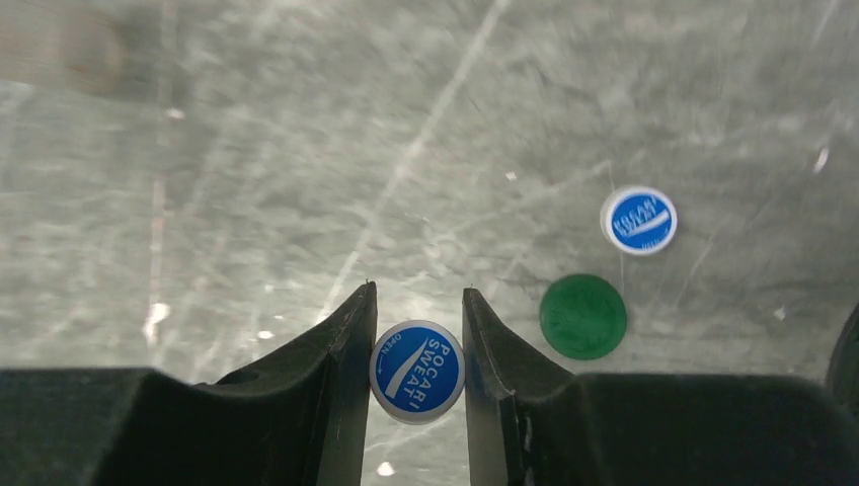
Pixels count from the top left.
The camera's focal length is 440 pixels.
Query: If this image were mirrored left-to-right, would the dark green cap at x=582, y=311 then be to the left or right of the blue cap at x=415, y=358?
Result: left
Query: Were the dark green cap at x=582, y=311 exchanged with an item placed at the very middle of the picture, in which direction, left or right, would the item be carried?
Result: right
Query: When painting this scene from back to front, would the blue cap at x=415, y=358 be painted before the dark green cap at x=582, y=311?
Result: no
